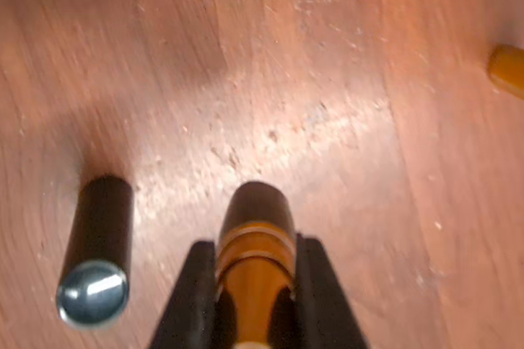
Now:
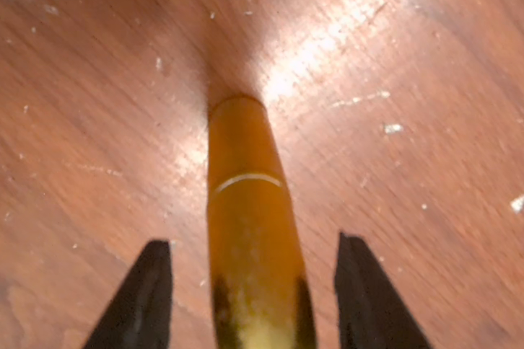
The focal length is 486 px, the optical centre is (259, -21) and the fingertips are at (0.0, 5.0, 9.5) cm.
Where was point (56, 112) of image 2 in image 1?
[419, 4]
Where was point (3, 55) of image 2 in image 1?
out of view
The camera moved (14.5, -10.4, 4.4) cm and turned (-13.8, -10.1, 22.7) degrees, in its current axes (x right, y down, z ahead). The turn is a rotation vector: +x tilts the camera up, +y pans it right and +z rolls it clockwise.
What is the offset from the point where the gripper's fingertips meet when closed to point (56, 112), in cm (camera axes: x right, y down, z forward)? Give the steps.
Same point in image 1: (419, 4)
Lens distortion: small
With the camera's turn undone = (419, 4) rotated by (13.8, 10.1, -22.7) degrees = (499, -204)
Disparity in x = 499 - 56 = 443 px
Pixels from centre = 499 - 259 = 240 px
Depth = (focal length * move right - pixels from centre * move ahead) / disparity = (486 * 14.5 - 240 * 4.4) / 443 = (7047 - 1056) / 443 = 5991 / 443 = 13.5 cm
Right of the camera ≈ -5.6 cm
Down from the camera ≈ 3.4 cm
From the fingertips = (right, down, depth) - fingertips = (-5.6, 3.4, 13.5) - (0.0, 5.0, 9.5) = (-5.6, -1.6, 4.0) cm
Between the fingers? no
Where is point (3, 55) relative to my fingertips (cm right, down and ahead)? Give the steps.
Same point in image 1: out of view, so can't triangulate
Depth ≈ 12.9 cm
Right of the camera = (x - centre x) * depth / focal length = (3 - 259) * 12.9 / 486 = -6.8 cm
Down from the camera = (y - centre y) * depth / focal length = (55 - (-21)) * 12.9 / 486 = 2.0 cm
From the fingertips = (right, down, depth) - fingertips = (-6.8, 2.0, 12.9) - (0.0, 5.0, 9.5) = (-6.8, -3.0, 3.4) cm
Between the fingers? no
